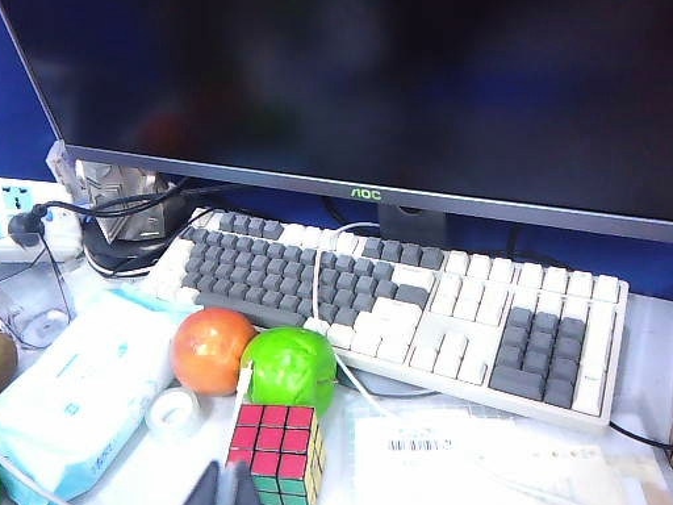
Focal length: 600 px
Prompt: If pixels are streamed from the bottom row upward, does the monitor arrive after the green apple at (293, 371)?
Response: yes

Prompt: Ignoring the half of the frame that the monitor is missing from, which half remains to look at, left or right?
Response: right

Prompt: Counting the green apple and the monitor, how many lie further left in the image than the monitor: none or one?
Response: one

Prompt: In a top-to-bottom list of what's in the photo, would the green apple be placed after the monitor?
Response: yes

